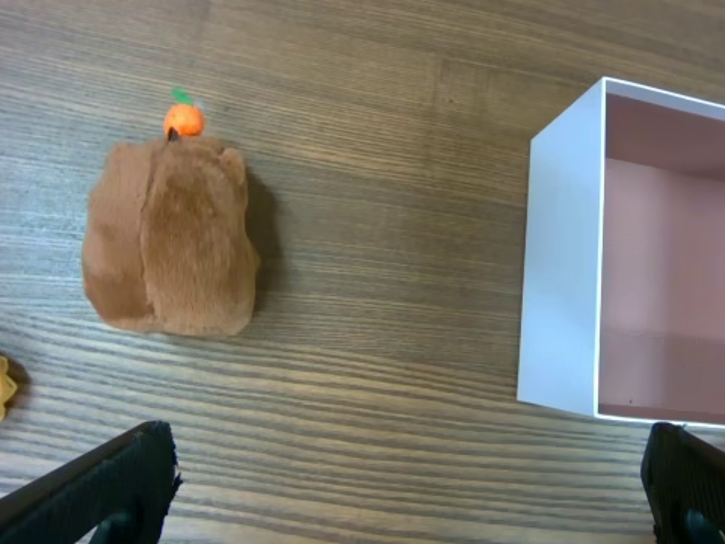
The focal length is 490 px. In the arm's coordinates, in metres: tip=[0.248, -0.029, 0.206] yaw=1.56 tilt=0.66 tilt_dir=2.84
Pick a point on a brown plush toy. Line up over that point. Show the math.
Brown plush toy: at (171, 262)
Spot straight below the gripper: (333, 384)
Gap right in the image ≈ -0.080 m
Gap up in the image ≈ 0.058 m
Image right, in the arm's axes = (cos(yaw), sin(yaw)) = (cos(1.56), sin(1.56)) = (0.011, 1.000)
Image up, in the arm's axes = (-sin(yaw), cos(yaw)) = (-1.000, 0.011)
Move = gap right × image right + gap up × image up = -0.080 × (0.011, 1.000) + 0.058 × (-1.000, 0.011) = (-0.059, -0.079) m
New position = tip + move = (0.248, -0.029) + (-0.059, -0.079) = (0.189, -0.108) m
Length of the move = √((-0.059)² + (-0.079)²) = 0.099 m
Lined up already (within 0.02 m)? 0.099 ≥ 0.02, so no
